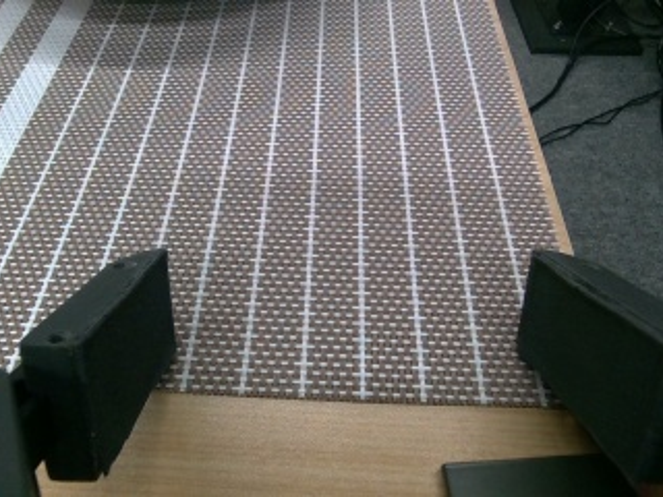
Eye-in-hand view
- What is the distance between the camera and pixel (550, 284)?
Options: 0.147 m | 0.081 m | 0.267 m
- 0.081 m
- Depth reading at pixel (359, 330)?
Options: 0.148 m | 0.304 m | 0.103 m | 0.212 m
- 0.103 m
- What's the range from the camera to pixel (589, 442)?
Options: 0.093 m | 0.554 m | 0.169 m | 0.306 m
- 0.093 m
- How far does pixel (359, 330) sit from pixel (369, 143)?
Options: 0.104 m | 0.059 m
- 0.059 m
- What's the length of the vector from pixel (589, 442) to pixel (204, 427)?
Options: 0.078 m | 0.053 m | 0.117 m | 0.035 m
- 0.078 m
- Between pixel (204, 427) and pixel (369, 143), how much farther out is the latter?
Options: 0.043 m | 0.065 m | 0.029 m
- 0.043 m
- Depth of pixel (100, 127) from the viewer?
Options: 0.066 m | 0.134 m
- 0.134 m
